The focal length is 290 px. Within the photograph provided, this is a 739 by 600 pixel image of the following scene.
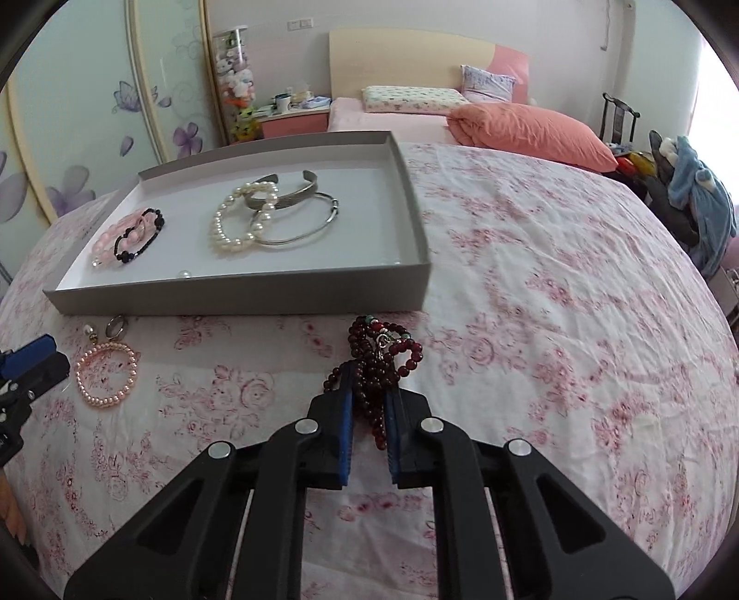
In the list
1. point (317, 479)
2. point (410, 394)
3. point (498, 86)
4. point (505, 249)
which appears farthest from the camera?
point (498, 86)

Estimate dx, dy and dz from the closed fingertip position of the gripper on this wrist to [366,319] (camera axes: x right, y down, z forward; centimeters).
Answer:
(-0.2, -2.7, 0.8)

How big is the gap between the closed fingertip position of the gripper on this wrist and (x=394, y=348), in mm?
26

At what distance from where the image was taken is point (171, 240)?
7.94 inches

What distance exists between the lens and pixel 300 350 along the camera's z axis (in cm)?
13.9

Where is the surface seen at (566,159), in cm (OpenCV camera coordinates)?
(79.0, -55.8, 83.2)

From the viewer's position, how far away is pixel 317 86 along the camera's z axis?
1.606 metres

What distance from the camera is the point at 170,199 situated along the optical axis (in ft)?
0.825

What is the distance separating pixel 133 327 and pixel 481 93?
7.197 ft

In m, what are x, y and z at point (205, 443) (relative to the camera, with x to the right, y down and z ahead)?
(-0.077, 0.067, 0.105)

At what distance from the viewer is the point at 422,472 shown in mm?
61

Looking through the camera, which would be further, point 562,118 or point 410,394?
point 562,118

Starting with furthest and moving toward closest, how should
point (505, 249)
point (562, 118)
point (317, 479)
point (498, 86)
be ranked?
point (498, 86) > point (562, 118) > point (505, 249) > point (317, 479)

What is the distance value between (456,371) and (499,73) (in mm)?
2330

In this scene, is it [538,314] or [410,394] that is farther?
[538,314]

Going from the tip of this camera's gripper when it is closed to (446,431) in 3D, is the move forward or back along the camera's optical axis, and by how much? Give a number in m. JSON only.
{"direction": "back", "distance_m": 0.059}

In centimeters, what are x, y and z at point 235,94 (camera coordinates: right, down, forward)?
(-91.4, -140.6, 141.3)

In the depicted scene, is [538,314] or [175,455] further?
[538,314]

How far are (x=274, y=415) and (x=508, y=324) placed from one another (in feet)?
0.429

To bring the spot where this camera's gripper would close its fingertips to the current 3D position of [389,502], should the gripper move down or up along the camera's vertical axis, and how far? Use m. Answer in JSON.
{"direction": "down", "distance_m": 0.045}

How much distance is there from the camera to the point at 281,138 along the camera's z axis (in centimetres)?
25.8

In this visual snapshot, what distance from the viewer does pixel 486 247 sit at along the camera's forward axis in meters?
0.188

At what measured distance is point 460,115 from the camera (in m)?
1.082

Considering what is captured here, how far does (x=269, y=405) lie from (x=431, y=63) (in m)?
2.206

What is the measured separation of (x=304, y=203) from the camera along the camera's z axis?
22.2 cm

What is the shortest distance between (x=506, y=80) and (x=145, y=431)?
7.907 feet
